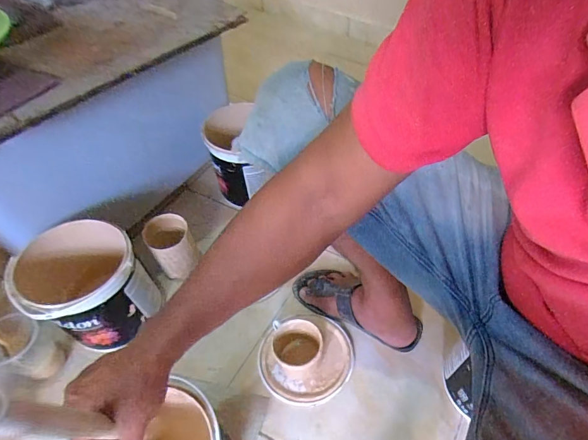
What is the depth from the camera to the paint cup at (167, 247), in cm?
77.1
